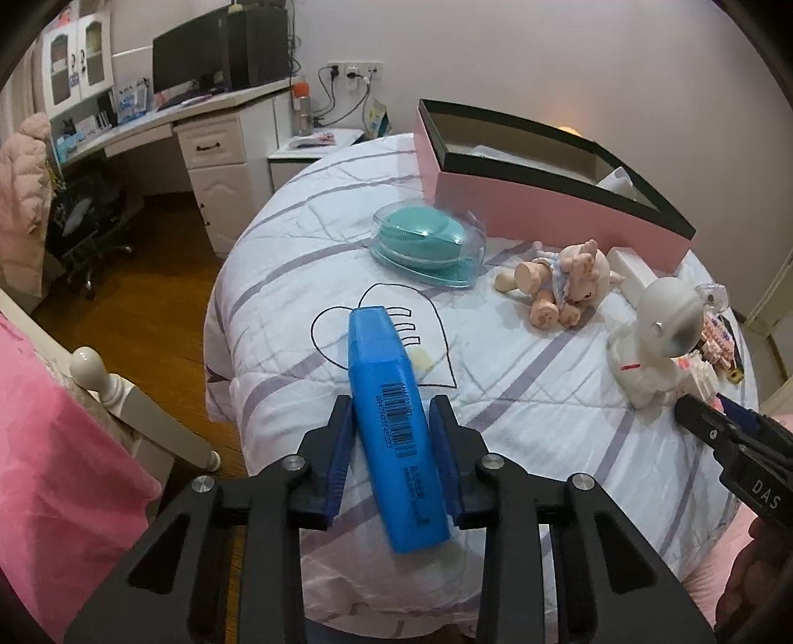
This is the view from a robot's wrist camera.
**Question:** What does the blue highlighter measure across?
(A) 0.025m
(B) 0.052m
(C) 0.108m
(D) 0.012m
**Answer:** (A)

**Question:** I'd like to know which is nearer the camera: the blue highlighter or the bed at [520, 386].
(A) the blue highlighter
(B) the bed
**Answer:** (A)

